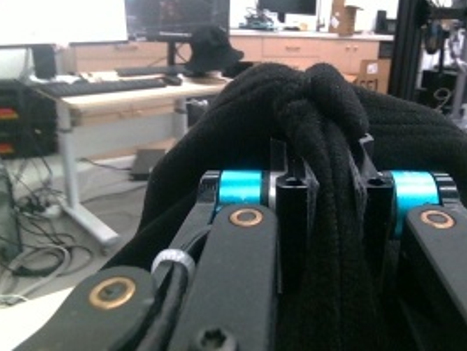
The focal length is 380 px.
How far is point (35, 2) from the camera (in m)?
1.38
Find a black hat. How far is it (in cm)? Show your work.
Location: (215, 57)
Endpoints: (214, 25), (214, 69)
Apparent size = 69 - 25 = 44 px
Physical size ≈ 19.2 cm
Depth = focal length · physical size / apparent size = 380 · 19.2 / 44 = 165.8 cm
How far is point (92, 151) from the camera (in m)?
1.71
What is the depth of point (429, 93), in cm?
387.4
